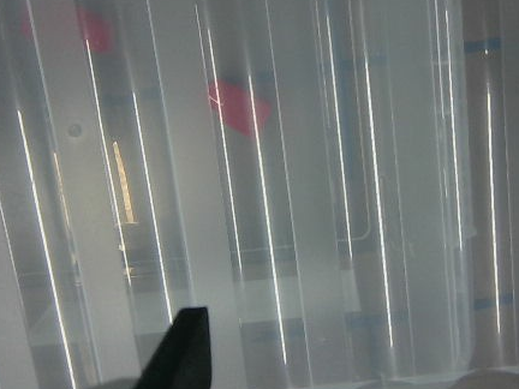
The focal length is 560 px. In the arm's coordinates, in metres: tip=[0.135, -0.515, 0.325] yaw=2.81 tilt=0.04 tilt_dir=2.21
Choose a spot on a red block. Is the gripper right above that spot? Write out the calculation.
Red block: pixel (230, 101)
Spot straight below the gripper: (337, 139)
Gap right in the image ~ -0.090 m
Gap up in the image ~ 0.035 m
Image right, in the arm's axes = (cos(yaw), sin(yaw)) = (cos(2.81), sin(2.81)) = (-0.946, 0.326)
Image up, in the arm's axes = (-sin(yaw), cos(yaw)) = (-0.326, -0.946)
Move = gap right * image right + gap up * image up = -0.090 * (-0.946, 0.326) + 0.035 * (-0.326, -0.946) = (0.074, -0.062) m
Goal = tip + move = (0.135, -0.515) + (0.074, -0.062) = (0.209, -0.577) m
Length of the move = sqrt(0.074**2 + (-0.062)**2) = 0.097 m
Lined up (within 0.02 m)? 0.097 >= 0.02, so no
